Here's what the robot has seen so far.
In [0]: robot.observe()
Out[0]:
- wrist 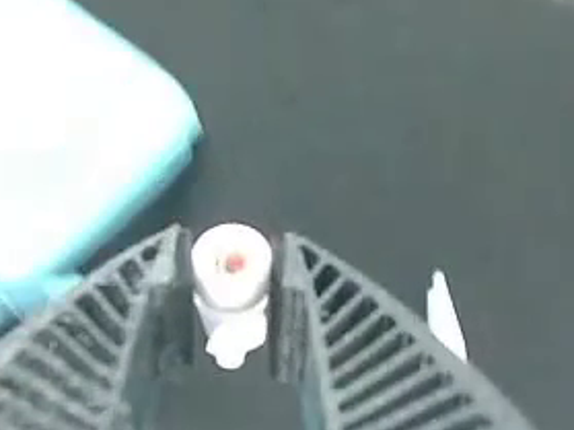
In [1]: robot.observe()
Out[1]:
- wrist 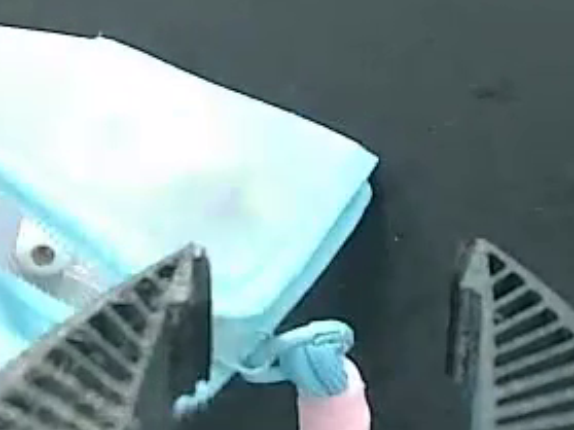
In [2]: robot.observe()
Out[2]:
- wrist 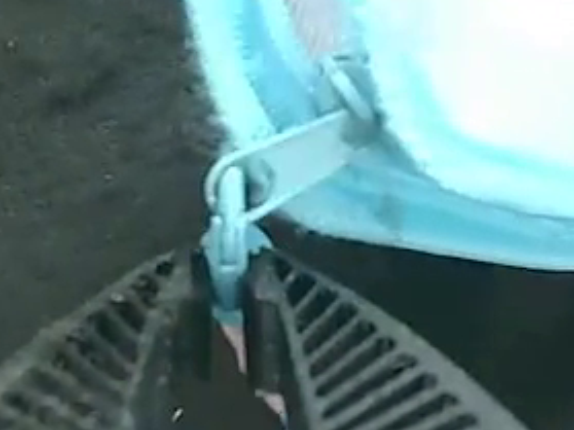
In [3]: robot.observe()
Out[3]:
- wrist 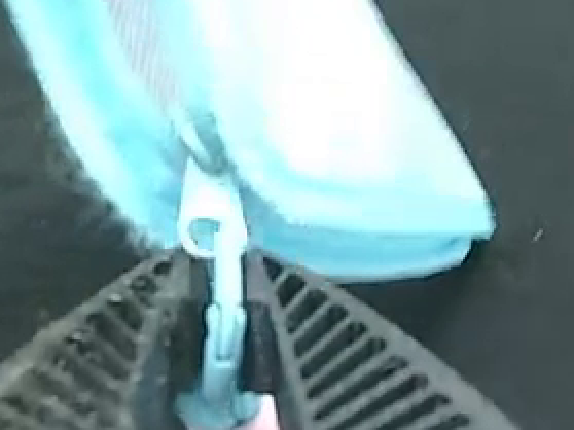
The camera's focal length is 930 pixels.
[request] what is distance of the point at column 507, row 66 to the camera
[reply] 0.363 meters
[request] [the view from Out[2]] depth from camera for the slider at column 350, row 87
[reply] 0.145 meters
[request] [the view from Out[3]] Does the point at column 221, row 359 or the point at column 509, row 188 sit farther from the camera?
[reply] the point at column 509, row 188
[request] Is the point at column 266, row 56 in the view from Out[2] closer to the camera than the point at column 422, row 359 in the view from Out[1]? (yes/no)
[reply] yes
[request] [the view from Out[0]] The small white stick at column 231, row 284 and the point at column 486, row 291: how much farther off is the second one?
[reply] 0.295 meters
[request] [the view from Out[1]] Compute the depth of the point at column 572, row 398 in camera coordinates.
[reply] 0.099 meters
